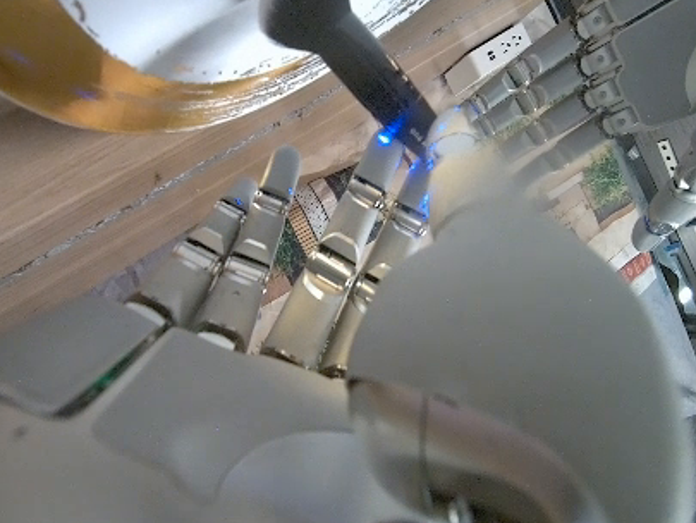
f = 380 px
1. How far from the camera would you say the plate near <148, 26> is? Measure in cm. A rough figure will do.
12 cm
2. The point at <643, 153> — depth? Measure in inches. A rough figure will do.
69 in
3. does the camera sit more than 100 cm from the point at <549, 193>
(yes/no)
No
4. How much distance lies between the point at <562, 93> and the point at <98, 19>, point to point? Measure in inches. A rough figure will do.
11 in
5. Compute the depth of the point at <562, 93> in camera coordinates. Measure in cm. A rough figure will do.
28 cm
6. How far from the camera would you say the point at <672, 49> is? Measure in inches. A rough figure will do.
9 in
